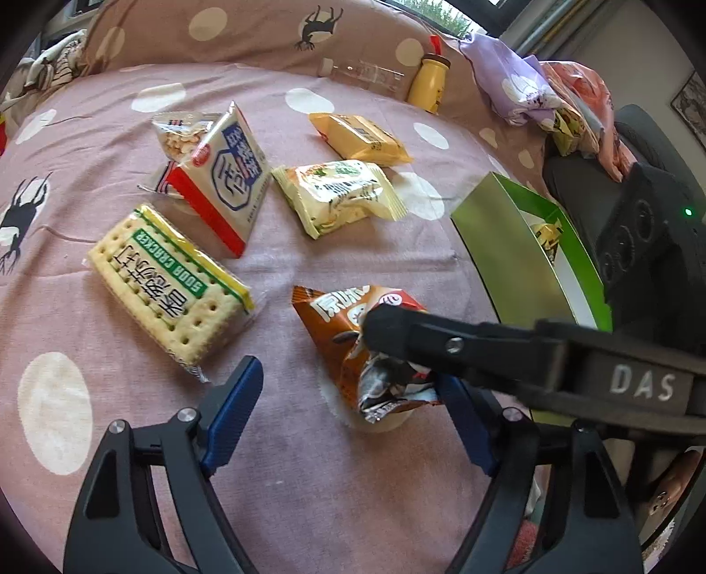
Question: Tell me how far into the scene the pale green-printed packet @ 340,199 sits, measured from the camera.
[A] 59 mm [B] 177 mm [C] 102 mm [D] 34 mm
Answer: B

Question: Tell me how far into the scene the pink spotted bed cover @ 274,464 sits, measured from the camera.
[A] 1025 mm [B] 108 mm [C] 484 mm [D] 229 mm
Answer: B

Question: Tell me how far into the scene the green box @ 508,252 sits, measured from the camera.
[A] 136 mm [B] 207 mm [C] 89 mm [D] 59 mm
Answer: B

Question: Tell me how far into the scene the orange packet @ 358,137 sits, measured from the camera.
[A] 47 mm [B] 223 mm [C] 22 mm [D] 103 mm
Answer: B

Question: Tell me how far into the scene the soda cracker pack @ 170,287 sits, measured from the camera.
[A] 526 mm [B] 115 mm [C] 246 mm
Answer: B

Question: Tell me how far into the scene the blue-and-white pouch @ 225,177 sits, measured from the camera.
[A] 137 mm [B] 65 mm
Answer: A

